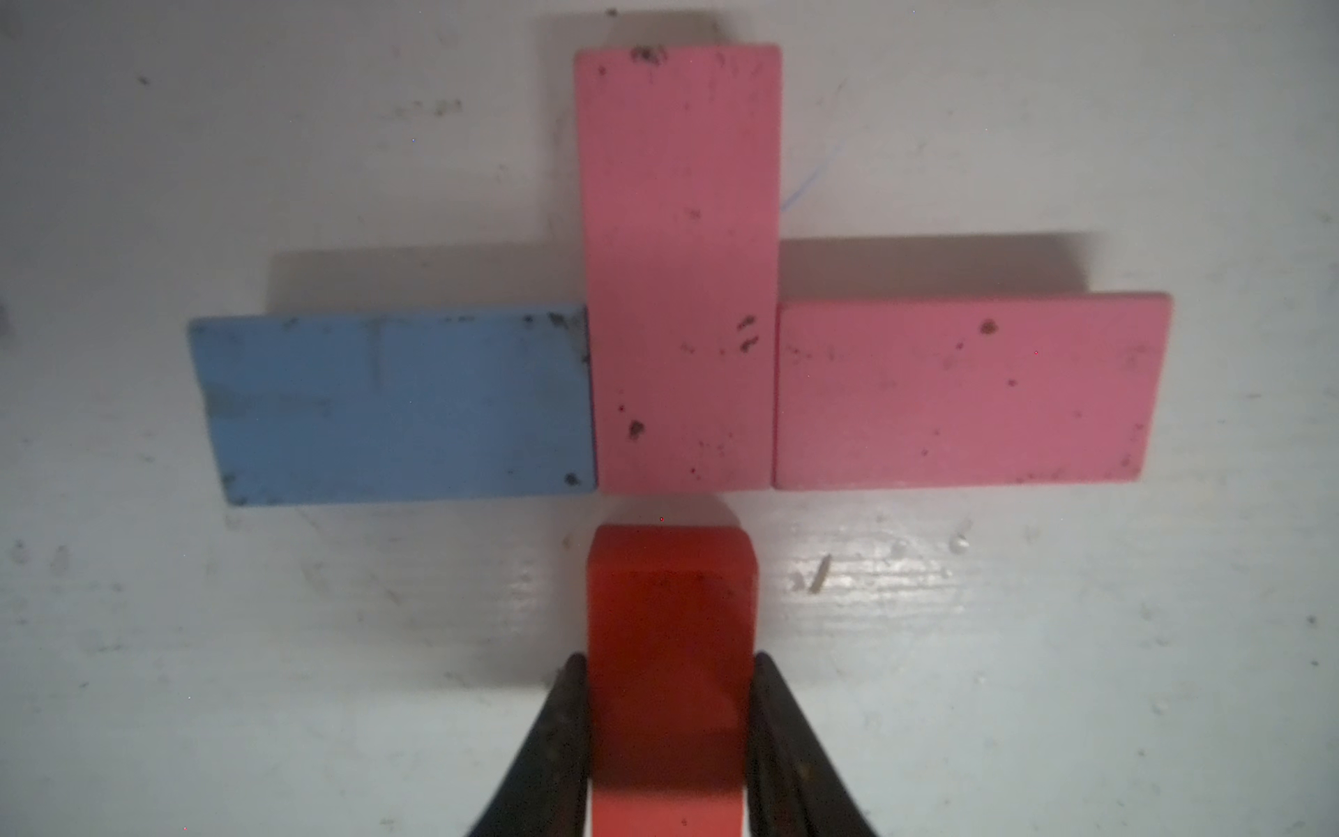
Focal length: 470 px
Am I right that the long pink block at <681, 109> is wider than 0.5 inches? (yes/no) yes
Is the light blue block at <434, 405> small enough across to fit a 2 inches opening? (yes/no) yes
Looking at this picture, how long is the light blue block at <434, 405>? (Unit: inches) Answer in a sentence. It's about 2.3 inches long.
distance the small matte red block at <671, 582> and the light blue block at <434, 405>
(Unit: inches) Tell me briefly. Around 1.8 inches.
